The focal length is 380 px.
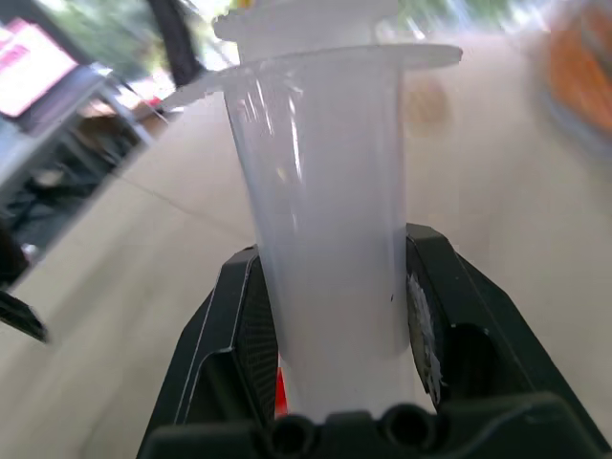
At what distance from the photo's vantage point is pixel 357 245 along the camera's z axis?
0.253 ft

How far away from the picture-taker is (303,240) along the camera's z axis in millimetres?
77

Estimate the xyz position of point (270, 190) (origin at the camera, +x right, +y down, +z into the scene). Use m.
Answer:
(-0.006, -0.008, 0.077)

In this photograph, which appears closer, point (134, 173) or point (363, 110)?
point (363, 110)

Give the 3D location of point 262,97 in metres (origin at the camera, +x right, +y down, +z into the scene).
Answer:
(-0.007, -0.025, 0.072)

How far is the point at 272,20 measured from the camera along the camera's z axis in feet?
0.237

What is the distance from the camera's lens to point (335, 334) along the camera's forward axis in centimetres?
8.4

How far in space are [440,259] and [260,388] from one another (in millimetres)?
40

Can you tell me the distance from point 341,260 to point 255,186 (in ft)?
0.077

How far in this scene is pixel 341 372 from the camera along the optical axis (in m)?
0.088

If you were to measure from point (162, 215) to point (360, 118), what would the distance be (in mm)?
457

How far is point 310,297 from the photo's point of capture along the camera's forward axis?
0.266 feet

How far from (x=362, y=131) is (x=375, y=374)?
0.181 feet

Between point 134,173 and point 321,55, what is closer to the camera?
point 321,55

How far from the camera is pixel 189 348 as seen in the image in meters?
0.063

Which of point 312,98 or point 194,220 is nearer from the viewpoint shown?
point 312,98

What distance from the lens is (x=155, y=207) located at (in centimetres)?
50.7

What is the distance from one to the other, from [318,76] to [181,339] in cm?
5.2

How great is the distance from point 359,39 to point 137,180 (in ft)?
1.873

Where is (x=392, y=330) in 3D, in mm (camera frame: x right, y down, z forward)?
(20, 23, 84)

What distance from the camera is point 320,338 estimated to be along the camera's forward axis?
8.4 centimetres
